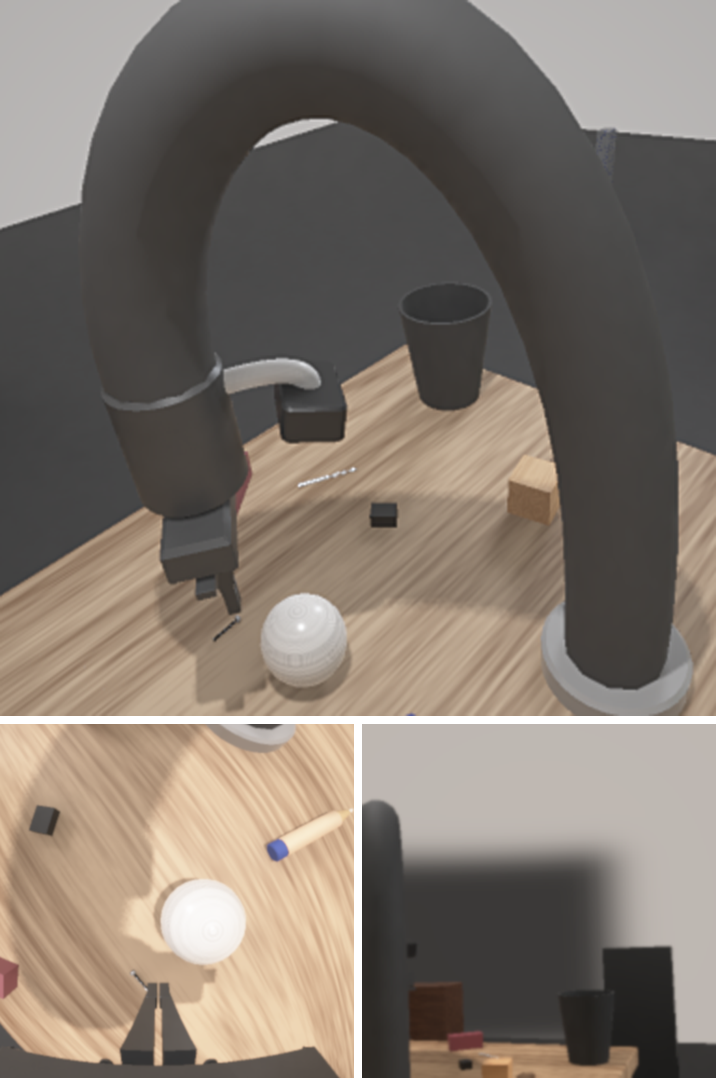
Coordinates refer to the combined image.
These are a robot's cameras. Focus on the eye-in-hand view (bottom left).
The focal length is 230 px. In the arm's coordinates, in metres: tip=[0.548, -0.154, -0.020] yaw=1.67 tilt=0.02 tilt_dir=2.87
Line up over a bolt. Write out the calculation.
Bolt: at (136, 977)
Where the gripper would land: (158, 966)
Gap right in the picture ≈ -0.018 m
Gap up in the picture ≈ -0.007 m
Picture right, in the arm's axes = (cos(yaw), sin(yaw)) = (cos(1.67), sin(1.67)) = (-0.099, 0.995)
Picture up, in the arm's axes = (-sin(yaw), cos(yaw)) = (-0.995, -0.099)
Move = gap right × picture right + gap up × picture up = -0.018 × (-0.099, 0.995) + (-0.007) × (-0.995, -0.099) = (0.009, -0.017) m
Goal = tip + move = (0.548, -0.154) + (0.009, -0.017) = (0.557, -0.171) m
Length of the move = √(0.009² + (-0.017)²) = 0.019 m
Lined up before moving (within 0.02 m)? 0.019 < 0.02, so yes
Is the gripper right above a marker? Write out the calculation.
Marker: at (306, 835)
Where the gripper would land: (158, 966)
Gap right in the picture ≈ 0.120 m
Gap up in the picture ≈ 0.113 m
Picture right, in the arm's axes = (cos(yaw), sin(yaw)) = (cos(1.67), sin(1.67)) = (-0.099, 0.995)
Picture up, in the arm's axes = (-sin(yaw), cos(yaw)) = (-0.995, -0.099)
Move = gap right × picture right + gap up × picture up = 0.120 × (-0.099, 0.995) + 0.113 × (-0.995, -0.099) = (-0.124, 0.108) m
Goal = tip + move = (0.548, -0.154) + (-0.124, 0.108) = (0.424, -0.046) m
Length of the move = √((-0.124)² + 0.108²) = 0.164 m
Lined up (within 0.02 m)? 0.164 ≥ 0.02, so no
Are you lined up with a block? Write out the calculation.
Block: at (45, 820)
Where the gripper would land: (158, 966)
Gap right in the picture ≈ -0.088 m
Gap up in the picture ≈ 0.120 m
Picture right, in the arm's axes = (cos(yaw), sin(yaw)) = (cos(1.67), sin(1.67)) = (-0.099, 0.995)
Picture up, in the arm's axes = (-sin(yaw), cos(yaw)) = (-0.995, -0.099)
Move = gap right × picture right + gap up × picture up = -0.088 × (-0.099, 0.995) + 0.120 × (-0.995, -0.099) = (-0.111, -0.099) m
Goal = tip + move = (0.548, -0.154) + (-0.111, -0.099) = (0.437, -0.253) m
Length of the move = √((-0.111)² + (-0.099)²) = 0.149 m
Lined up (within 0.02 m)? 0.149 ≥ 0.02, so no
